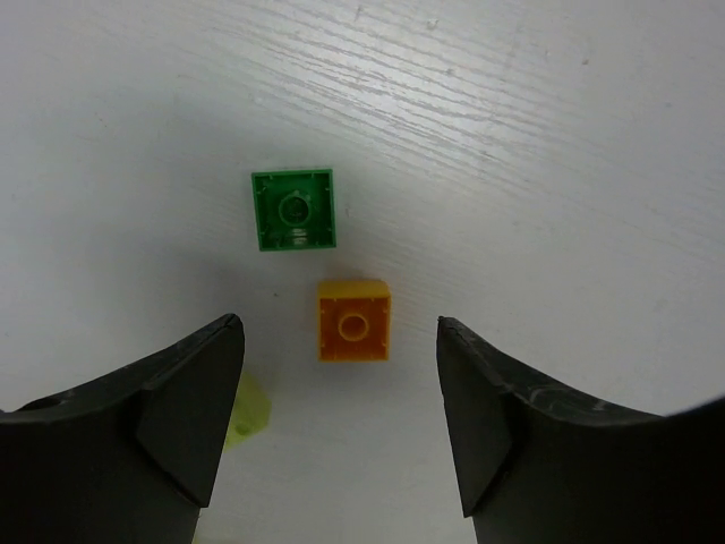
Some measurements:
In image coordinates, must the dark green brick located at (x=292, y=201) move up or down to reach the orange brick located at (x=354, y=308)? down
With the gripper camera view in mind, would the dark green brick located at (x=292, y=201) be narrower than 1 cm? Reply YES or NO. NO
Is the 2 cm opening of the gripper wide enough for the orange brick located at (x=354, y=308)? Reply YES or NO. NO
